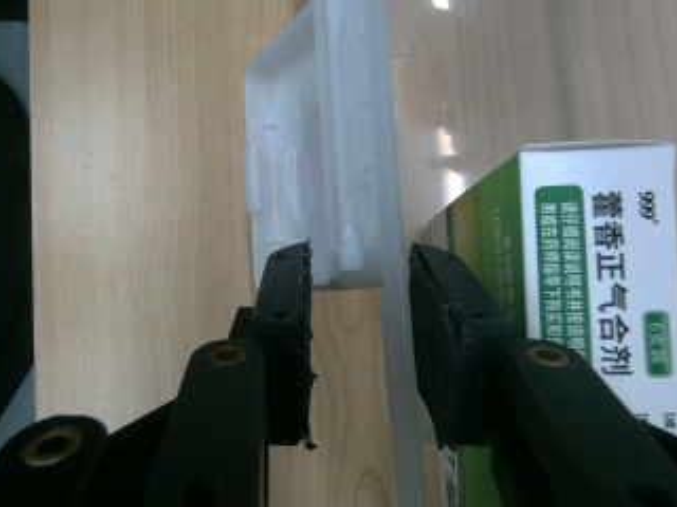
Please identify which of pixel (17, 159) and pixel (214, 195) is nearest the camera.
pixel (214, 195)

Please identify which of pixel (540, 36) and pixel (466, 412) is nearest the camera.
pixel (466, 412)

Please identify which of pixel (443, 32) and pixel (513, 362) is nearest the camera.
pixel (513, 362)

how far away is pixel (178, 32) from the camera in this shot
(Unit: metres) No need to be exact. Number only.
0.19

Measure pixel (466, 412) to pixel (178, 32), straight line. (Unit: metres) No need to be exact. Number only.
0.19

